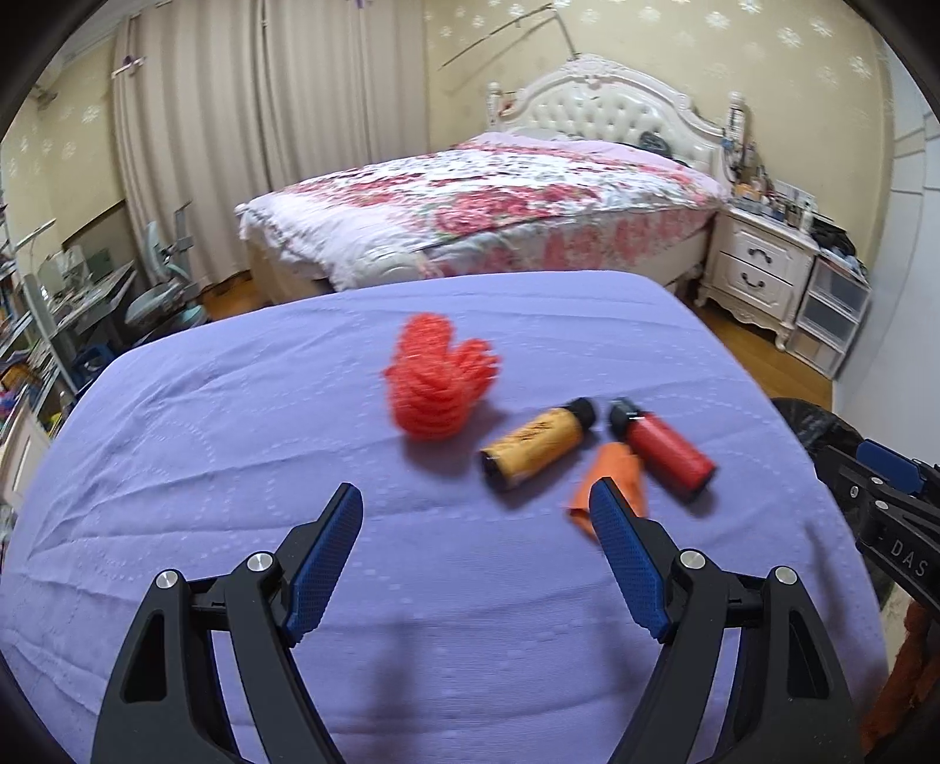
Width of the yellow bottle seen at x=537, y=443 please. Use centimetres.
Probably around 2.3 cm.
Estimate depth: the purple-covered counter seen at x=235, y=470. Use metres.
0.190 m, roughly.
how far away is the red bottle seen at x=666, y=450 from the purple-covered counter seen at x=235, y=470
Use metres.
Somewhere around 0.254 m.
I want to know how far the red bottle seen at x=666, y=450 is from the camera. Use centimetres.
Its depth is about 16.5 cm.
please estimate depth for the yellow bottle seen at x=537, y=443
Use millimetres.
I'd say 174 mm.
